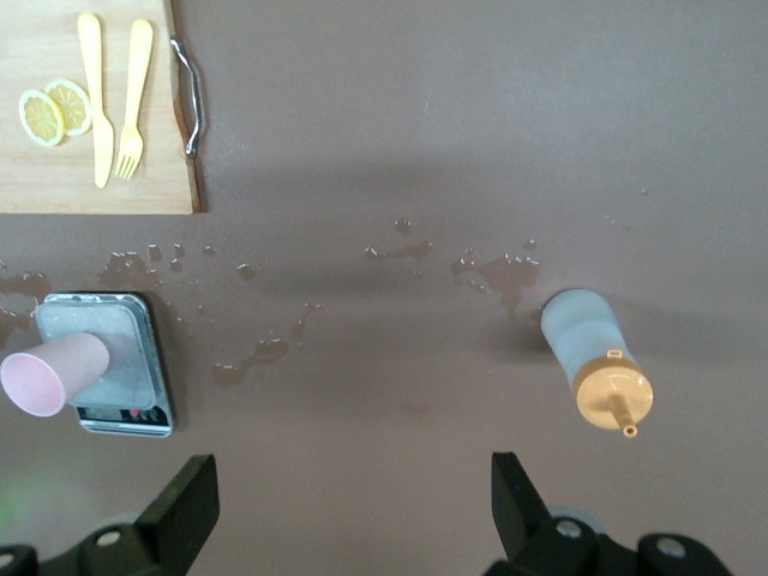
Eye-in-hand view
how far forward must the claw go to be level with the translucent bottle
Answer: 0.170 m.
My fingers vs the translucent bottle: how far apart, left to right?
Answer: 0.178 m to the right.
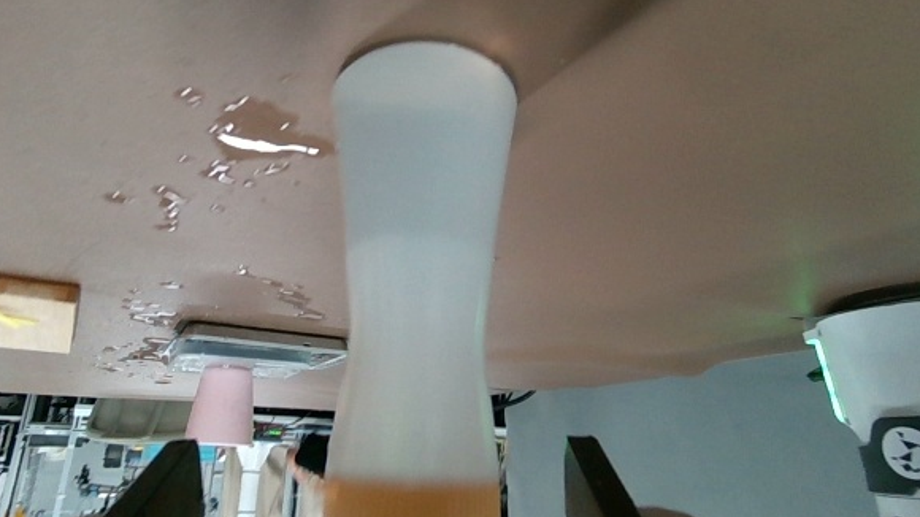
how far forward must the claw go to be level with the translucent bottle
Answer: 0.060 m.
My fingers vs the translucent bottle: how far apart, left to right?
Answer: 0.011 m to the right.
